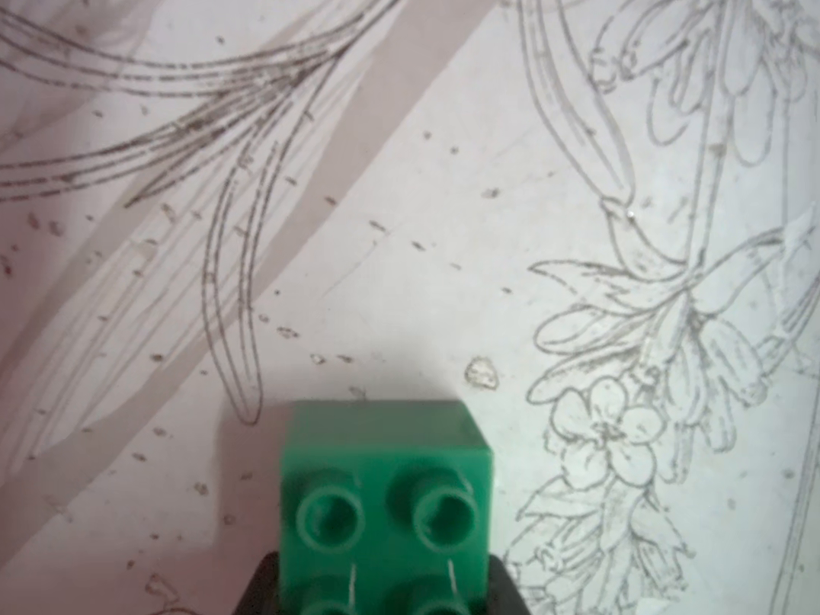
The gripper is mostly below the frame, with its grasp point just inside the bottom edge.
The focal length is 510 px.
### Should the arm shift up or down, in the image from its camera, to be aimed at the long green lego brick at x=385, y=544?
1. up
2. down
1. up

